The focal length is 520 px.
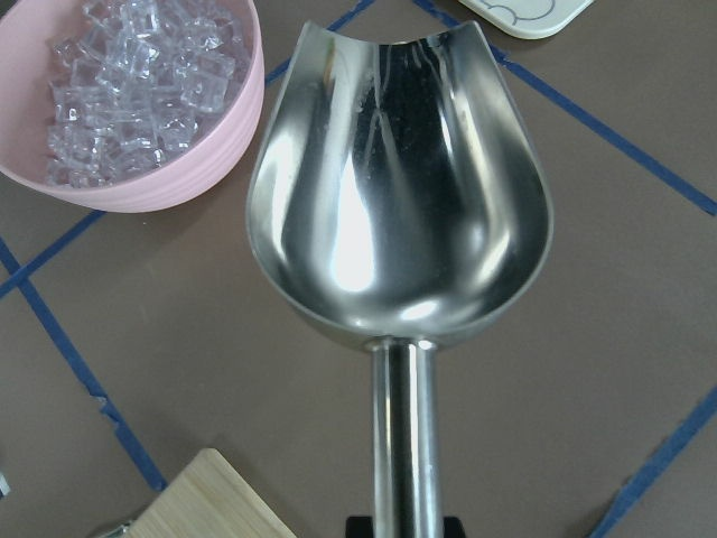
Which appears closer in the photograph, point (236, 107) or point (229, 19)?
point (236, 107)

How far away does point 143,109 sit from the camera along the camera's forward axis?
0.359 meters

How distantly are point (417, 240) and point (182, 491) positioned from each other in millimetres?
237

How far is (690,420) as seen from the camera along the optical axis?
0.313 meters

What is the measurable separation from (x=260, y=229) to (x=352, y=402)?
18.8cm

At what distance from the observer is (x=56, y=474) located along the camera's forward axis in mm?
345

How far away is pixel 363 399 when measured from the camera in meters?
0.339

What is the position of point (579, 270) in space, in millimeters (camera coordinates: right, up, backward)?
(149, -2, -352)

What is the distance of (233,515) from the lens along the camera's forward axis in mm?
308

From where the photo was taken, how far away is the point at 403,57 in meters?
0.198

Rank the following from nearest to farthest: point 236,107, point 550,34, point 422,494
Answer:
point 422,494, point 236,107, point 550,34

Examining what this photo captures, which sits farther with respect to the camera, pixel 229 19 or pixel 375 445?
pixel 229 19

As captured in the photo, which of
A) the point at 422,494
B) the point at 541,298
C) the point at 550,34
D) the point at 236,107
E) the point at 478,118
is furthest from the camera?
the point at 550,34

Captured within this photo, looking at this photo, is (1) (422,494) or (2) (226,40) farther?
(2) (226,40)

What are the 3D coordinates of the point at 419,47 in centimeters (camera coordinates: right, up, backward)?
(2.3, 8.4, -19.7)

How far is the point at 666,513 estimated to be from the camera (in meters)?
0.298

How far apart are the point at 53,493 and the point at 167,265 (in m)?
0.169

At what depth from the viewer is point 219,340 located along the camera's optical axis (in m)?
0.364

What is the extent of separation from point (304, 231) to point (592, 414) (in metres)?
0.237

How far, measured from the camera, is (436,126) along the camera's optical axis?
0.626 ft

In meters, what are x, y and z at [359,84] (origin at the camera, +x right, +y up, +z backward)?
(0.000, 0.069, -0.197)

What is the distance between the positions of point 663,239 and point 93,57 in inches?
16.95

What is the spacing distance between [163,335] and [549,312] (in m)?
0.268
